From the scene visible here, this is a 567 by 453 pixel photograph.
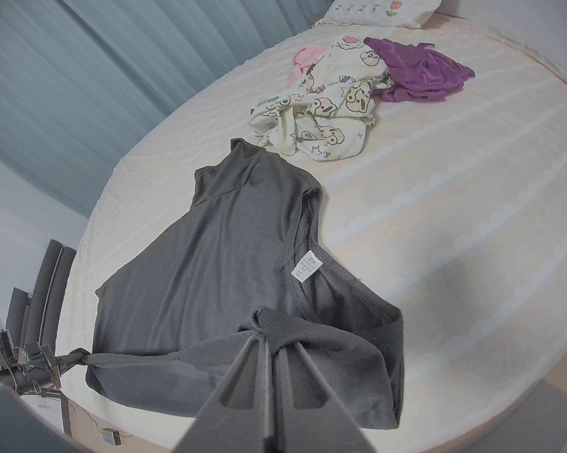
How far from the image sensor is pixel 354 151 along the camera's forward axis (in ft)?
0.84

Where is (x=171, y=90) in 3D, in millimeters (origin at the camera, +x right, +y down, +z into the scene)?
(-796, -1004, 1107)

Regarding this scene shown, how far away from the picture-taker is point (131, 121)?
116.4 cm

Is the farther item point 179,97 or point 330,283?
point 179,97

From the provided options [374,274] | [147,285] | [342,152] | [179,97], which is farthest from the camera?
[179,97]

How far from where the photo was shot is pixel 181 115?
0.82 m

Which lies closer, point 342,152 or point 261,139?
point 342,152

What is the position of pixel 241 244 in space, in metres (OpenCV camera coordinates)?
(-0.057, 0.025, 0.262)

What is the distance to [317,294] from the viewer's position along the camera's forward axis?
0.618 feet

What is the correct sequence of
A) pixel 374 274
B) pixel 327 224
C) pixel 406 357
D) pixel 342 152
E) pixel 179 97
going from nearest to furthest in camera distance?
pixel 406 357 < pixel 374 274 < pixel 327 224 < pixel 342 152 < pixel 179 97

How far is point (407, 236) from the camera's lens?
0.609ft

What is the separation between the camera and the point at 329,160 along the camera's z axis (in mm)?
277

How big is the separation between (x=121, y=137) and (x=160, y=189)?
1.43 m

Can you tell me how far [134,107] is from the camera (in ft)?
3.58

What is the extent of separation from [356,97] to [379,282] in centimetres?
23.9

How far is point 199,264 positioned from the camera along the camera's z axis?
0.905 feet

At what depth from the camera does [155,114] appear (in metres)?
1.20

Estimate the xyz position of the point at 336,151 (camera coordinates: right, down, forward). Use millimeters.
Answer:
(73, -102, 255)

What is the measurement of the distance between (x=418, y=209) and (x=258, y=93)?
0.56 metres

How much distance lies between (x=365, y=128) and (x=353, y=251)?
18.1cm

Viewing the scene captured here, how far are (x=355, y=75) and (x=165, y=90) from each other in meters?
1.48

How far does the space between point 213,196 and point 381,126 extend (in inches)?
11.81

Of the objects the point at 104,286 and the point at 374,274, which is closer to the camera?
the point at 374,274
